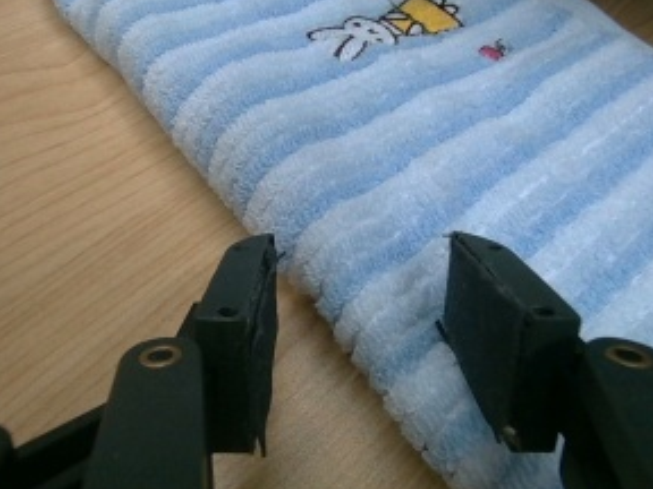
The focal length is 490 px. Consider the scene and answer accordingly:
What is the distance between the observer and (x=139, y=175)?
0.468ft

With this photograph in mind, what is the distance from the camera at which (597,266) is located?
0.108m

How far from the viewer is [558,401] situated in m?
0.074

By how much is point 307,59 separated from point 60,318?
0.328ft

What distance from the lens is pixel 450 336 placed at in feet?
0.310

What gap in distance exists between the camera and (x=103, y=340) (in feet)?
0.377

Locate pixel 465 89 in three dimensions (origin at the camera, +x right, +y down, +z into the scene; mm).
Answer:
(43, -48, 153)

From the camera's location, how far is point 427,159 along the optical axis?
12.4 cm

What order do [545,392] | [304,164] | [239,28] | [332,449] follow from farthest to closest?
[239,28] → [304,164] → [332,449] → [545,392]

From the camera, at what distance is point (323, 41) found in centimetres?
15.6

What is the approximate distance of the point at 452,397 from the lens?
89mm

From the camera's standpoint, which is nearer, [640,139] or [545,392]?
[545,392]

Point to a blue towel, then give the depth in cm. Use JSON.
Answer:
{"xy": [384, 28], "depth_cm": 16.6}

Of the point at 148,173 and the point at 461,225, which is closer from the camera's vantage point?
the point at 461,225

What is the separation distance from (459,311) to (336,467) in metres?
0.043

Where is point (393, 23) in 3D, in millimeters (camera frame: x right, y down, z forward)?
(23, -75, 168)

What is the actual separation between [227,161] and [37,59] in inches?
3.72

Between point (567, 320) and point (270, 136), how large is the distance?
87 mm
